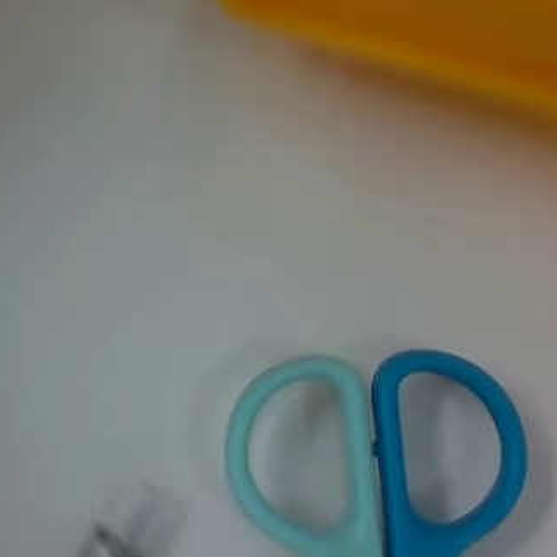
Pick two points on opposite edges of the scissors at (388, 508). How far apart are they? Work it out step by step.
True size ~ 4.7 cm
Opposite edges: (240, 508), (512, 508)
Size in the image = 512 - 240 = 272 px
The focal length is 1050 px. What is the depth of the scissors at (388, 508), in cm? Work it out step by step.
Depth = focal length * true size / size in the image = 1050 * 4.7 / 272 = 18.1 cm
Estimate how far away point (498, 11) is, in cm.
15.9
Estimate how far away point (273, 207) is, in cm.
21.1
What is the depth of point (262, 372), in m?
0.20
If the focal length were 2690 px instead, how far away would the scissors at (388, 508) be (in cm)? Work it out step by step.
Depth = focal length * true size / size in the image = 2690 * 4.7 / 272 = 46.5 cm
